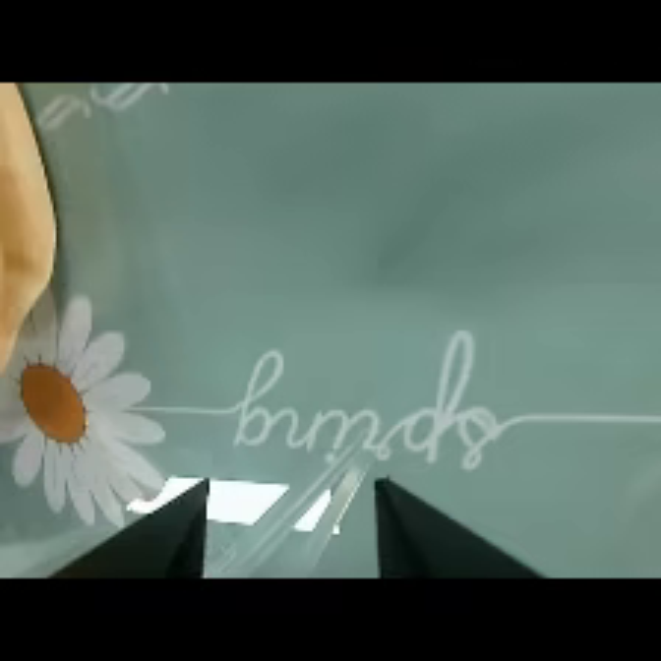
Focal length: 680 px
- Report the depth difference of the point at column 146, row 290 with respect to the point at column 612, row 299.
1. 43 cm
2. 24 cm
3. 14 cm
4. 8 cm
- 4.
- Report the depth difference of the point at column 213, row 149 with respect to the point at column 621, row 243.
1. 3 cm
2. 5 cm
- 2.
- The point at column 506, row 388 or the point at column 157, row 476, which one's closer?
1. the point at column 157, row 476
2. the point at column 506, row 388
- 2.
